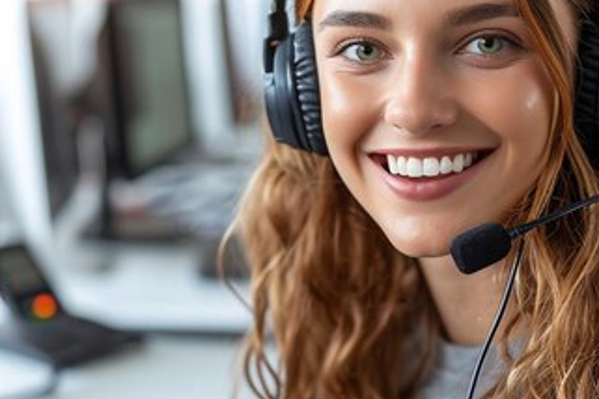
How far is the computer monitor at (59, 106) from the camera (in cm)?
225.6
